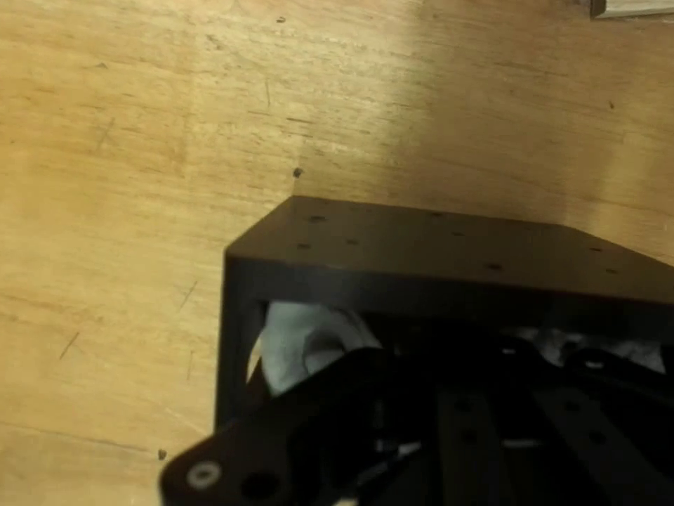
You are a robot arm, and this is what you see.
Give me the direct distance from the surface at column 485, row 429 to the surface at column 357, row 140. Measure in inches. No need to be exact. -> 7 in
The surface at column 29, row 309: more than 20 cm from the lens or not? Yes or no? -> yes
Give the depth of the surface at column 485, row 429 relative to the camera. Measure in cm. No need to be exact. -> 9 cm
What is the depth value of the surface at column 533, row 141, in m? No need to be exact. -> 0.24 m
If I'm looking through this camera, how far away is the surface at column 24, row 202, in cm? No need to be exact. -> 26 cm
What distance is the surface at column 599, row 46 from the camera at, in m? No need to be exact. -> 0.23 m
